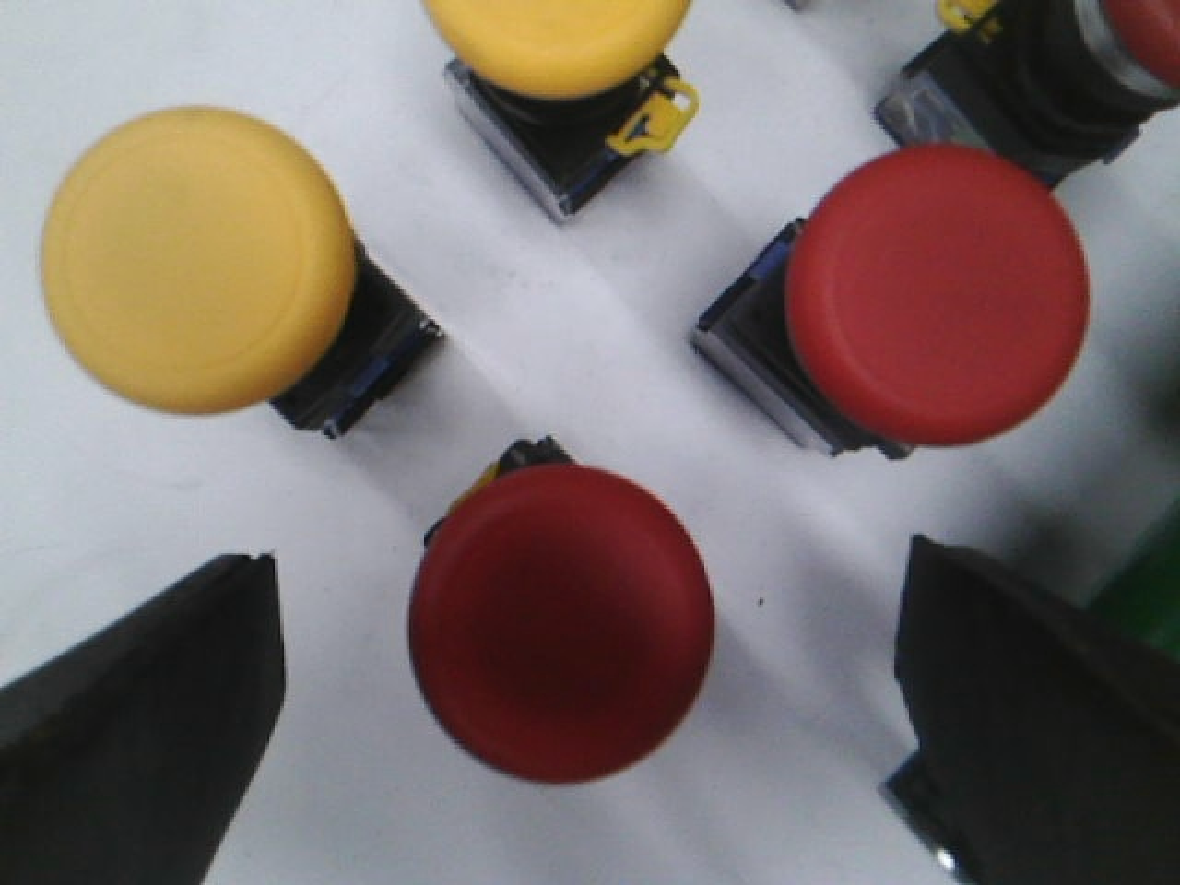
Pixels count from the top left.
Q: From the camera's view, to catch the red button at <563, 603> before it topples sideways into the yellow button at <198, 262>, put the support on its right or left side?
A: left
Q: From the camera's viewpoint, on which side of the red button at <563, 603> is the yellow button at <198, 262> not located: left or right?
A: right
